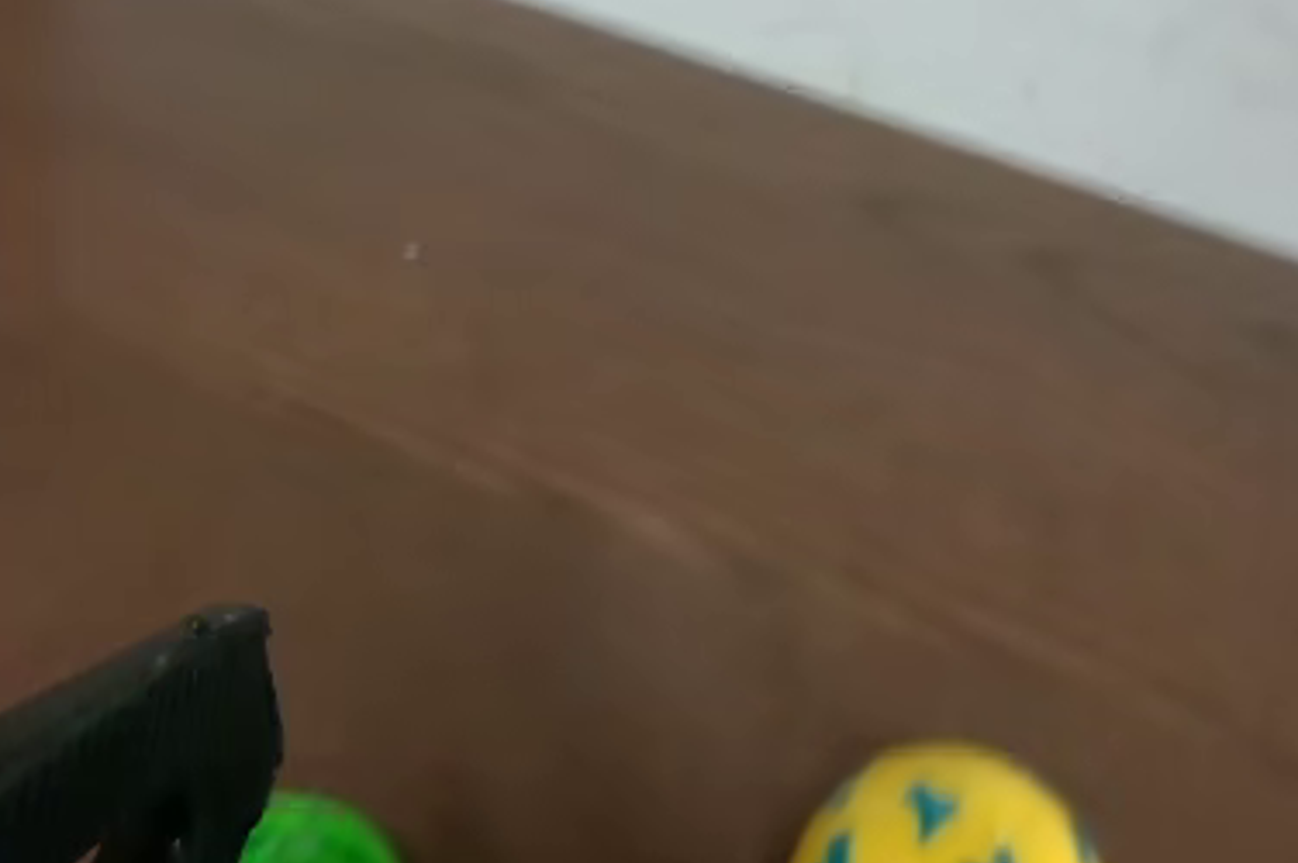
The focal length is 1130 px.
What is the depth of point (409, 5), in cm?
58.3
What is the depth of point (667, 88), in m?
0.58
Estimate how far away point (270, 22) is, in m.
0.53
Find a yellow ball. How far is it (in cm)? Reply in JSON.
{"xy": [944, 823], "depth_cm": 20.3}
